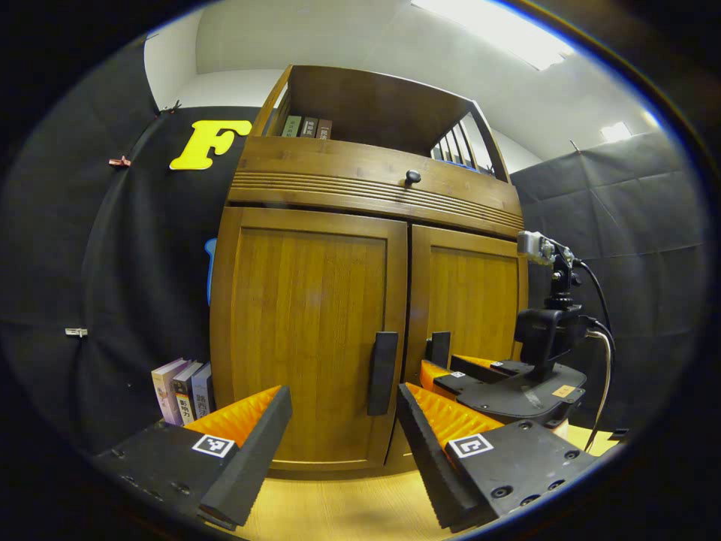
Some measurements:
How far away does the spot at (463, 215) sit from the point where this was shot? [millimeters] That's 405 mm.
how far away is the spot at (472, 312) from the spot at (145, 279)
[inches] Approximately 37.9 in.
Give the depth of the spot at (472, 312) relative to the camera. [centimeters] About 38.4 cm.
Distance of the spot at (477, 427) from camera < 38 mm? No
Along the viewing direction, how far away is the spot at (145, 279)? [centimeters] I'd say 58.5 cm.
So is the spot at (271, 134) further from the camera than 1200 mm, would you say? No
